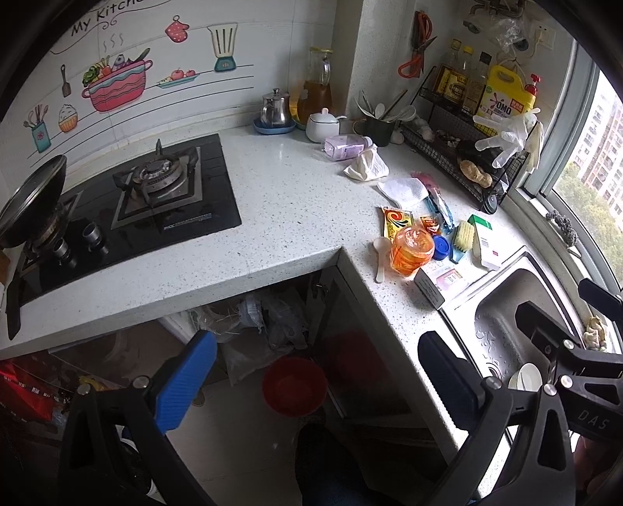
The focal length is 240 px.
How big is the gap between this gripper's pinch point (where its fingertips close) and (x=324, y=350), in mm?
606

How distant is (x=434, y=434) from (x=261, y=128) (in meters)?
0.755

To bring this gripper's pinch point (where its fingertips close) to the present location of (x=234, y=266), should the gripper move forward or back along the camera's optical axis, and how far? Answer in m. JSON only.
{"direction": "forward", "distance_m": 0.194}

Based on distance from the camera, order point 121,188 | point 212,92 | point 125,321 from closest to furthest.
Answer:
1. point 125,321
2. point 121,188
3. point 212,92

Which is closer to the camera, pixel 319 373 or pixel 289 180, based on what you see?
pixel 289 180

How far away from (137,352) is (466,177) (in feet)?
4.726

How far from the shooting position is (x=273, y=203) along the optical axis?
16.13 inches

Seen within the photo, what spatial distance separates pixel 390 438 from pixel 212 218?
607 millimetres

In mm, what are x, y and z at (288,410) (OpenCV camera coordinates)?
(-98, 566, 770)

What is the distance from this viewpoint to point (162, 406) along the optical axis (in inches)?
2.23

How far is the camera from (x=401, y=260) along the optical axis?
320mm

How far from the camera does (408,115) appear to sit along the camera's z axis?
537mm

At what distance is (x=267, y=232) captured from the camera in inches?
14.43

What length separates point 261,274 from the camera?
335mm

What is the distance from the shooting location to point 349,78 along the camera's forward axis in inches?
20.05

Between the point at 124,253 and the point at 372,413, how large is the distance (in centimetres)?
62.7

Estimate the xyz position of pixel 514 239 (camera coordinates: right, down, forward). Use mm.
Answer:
(504, -55, 443)

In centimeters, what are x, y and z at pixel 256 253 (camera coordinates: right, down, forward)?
(-8.5, -1.1, 34.0)

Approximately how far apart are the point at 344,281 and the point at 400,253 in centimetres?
11.3

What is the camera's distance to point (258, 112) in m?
0.614

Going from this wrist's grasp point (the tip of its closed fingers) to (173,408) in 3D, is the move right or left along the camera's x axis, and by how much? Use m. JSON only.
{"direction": "left", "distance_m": 0.051}

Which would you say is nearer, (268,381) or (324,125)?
(324,125)

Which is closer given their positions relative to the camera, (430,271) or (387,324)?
(387,324)

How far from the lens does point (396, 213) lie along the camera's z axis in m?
0.419

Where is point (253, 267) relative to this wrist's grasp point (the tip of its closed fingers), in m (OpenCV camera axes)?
(-0.086, -0.026, 0.195)

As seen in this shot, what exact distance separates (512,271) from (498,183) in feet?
0.714

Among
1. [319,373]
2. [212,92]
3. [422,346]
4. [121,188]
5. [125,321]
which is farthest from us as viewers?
[319,373]
